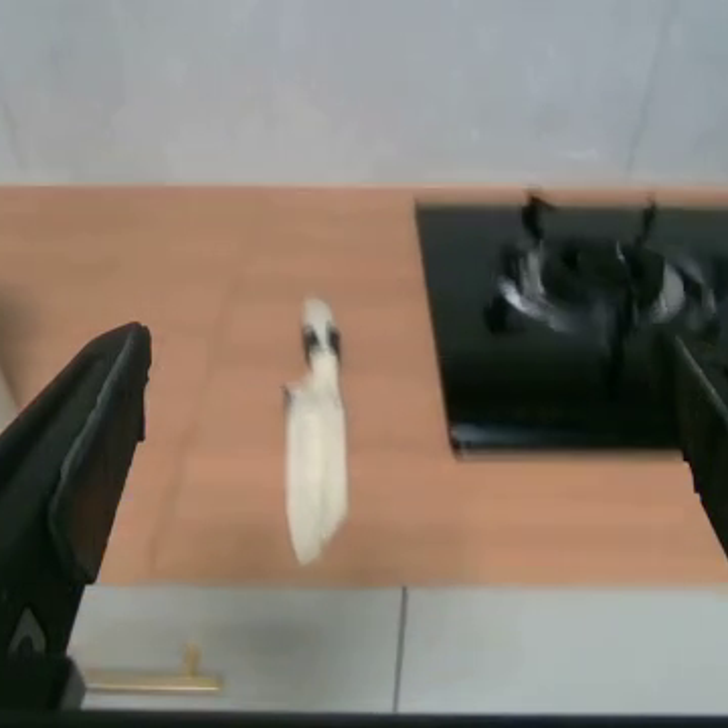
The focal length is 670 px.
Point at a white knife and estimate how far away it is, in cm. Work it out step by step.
Pixel: (316, 421)
Edge pixels: (288, 431), (344, 431)
Size in the image = 344 − 288 = 56 px
Real size ≈ 3.7 cm
Depth = focal length × real size / size in the image = 670 × 3.7 / 56 = 44.3 cm
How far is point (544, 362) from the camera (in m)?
0.505
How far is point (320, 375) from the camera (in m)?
0.478
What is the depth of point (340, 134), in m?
0.789
